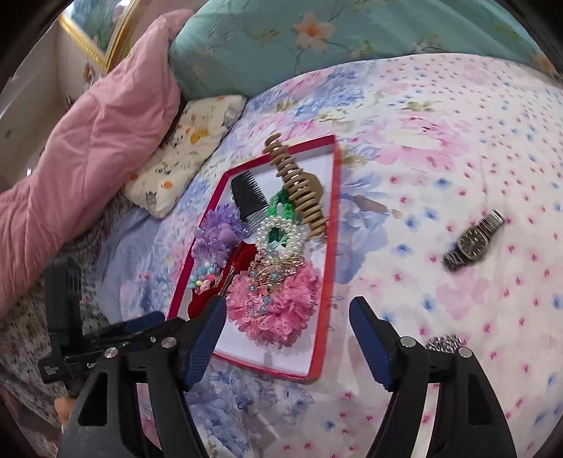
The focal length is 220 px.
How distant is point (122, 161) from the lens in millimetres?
418

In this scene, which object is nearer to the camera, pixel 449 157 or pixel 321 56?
pixel 449 157

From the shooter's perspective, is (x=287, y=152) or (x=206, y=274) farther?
(x=206, y=274)

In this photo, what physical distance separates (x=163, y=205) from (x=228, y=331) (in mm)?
389

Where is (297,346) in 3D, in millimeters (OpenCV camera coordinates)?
(11, 93, 178)

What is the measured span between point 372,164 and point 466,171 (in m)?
0.118

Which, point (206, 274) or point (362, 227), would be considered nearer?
point (362, 227)

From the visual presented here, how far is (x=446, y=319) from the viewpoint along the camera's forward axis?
0.430 ft

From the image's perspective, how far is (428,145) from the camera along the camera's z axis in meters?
0.206

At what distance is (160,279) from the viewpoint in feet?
1.184

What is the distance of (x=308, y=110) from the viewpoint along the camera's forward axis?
0.383 meters

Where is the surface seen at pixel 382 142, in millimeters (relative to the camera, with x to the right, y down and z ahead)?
(127, -131, 244)

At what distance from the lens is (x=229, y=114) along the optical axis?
1.779ft

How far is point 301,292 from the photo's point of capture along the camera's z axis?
179 mm

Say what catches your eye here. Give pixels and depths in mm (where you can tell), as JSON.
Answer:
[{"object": "purple scrunchie", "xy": [218, 236], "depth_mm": 251}, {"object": "pink scrunchie", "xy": [278, 310], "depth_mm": 173}, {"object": "teal flowered pillow", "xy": [317, 39]}, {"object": "pink quilt", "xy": [88, 159]}, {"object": "red-rimmed white box", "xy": [326, 282], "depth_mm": 181}, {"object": "cream patterned pillow", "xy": [187, 152], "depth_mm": 544}]

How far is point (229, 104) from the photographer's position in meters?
0.535

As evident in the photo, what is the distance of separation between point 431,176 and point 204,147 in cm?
55.9

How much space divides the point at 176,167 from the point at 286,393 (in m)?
0.568
